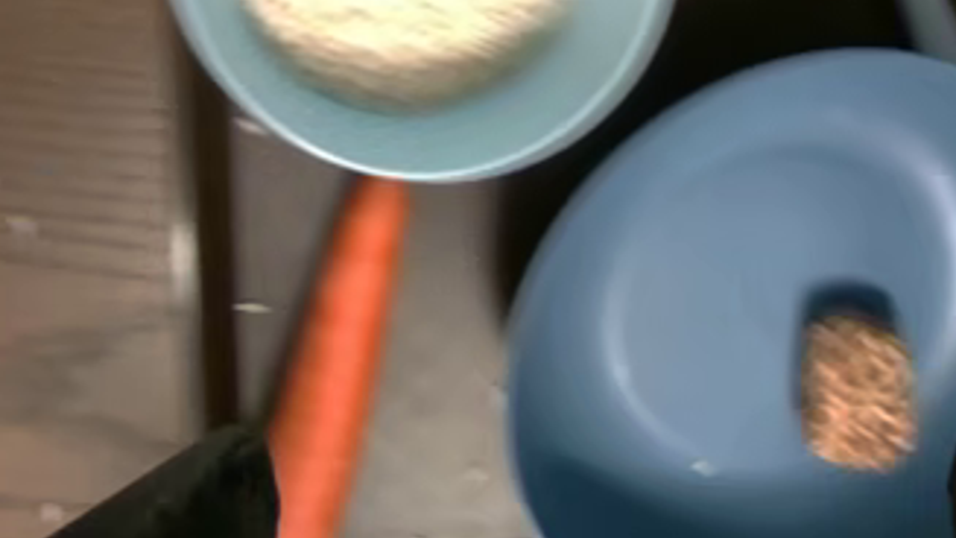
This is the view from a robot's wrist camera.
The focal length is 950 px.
Query: Estimate the distance between the camera and the blue plate seen at (858, 171).
Result: 315 mm
Query: which way to nudge the arm for the blue plate seen at (858, 171), left or right
Result: Right
